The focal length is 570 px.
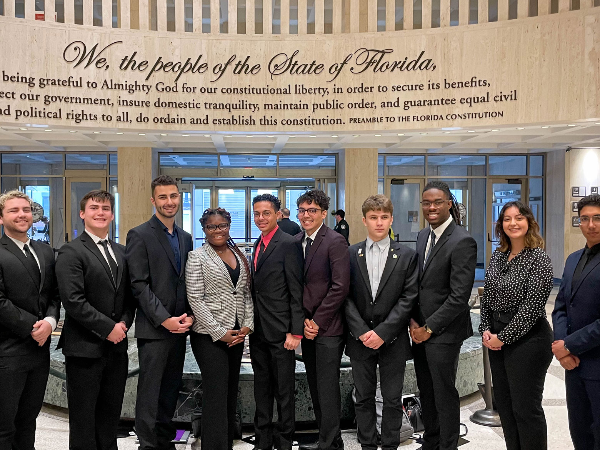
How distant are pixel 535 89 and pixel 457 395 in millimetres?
6129

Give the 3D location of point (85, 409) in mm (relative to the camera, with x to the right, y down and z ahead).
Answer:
(-1306, 1125, 3420)

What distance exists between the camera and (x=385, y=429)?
388 centimetres

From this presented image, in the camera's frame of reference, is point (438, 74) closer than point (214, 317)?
No

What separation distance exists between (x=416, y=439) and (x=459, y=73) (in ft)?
19.3

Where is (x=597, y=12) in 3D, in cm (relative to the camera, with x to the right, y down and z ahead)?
(408, -292, 816)

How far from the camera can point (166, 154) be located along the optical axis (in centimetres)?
1461

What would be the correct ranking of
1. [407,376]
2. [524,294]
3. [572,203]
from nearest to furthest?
1. [524,294]
2. [407,376]
3. [572,203]

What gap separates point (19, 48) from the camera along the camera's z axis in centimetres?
787

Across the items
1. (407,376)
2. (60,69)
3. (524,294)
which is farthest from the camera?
(60,69)

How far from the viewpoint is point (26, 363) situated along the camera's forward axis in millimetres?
3231

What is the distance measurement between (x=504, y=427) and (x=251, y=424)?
202cm

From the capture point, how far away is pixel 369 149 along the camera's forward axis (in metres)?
12.4

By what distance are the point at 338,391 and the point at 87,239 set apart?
194 cm

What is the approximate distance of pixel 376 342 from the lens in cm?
372

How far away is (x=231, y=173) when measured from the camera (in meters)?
15.1

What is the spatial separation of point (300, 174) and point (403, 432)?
1125 centimetres

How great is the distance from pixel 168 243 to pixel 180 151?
36.9ft

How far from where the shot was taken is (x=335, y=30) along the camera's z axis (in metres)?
8.77

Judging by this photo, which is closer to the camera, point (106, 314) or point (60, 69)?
point (106, 314)

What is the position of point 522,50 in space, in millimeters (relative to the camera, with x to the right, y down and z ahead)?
(3173, -2508, 8440)

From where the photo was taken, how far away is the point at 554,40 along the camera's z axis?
8.32 metres

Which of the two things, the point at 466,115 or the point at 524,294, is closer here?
the point at 524,294
